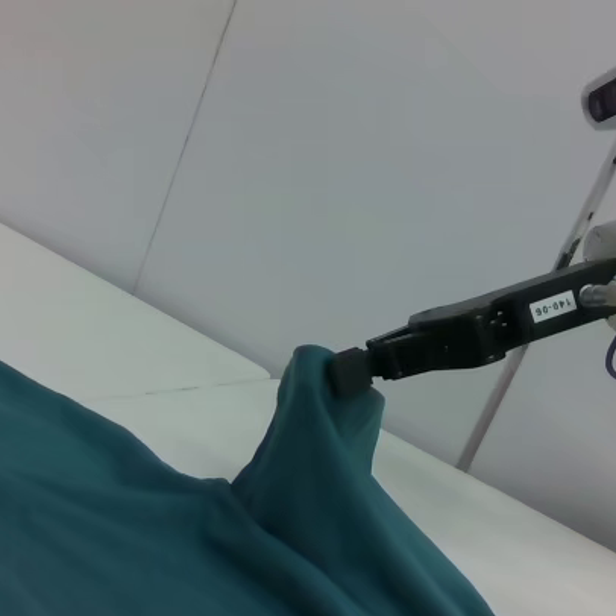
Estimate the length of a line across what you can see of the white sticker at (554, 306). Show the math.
True span ≈ 2.2 cm
Endpoints: (531, 314), (574, 300)
Span in the image = √((574 - 531)² + (314 - 300)²) = 45 px
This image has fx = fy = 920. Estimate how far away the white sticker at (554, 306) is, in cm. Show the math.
Distance = focal length · true span / span in the image = 920 · 2.2 / 45 = 45.0 cm
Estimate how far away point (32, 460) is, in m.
0.492
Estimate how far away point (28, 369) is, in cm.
63.9
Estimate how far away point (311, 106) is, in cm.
86.8
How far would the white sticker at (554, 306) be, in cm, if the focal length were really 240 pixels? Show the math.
Distance = focal length · true span / span in the image = 240 · 2.2 / 45 = 11.7 cm
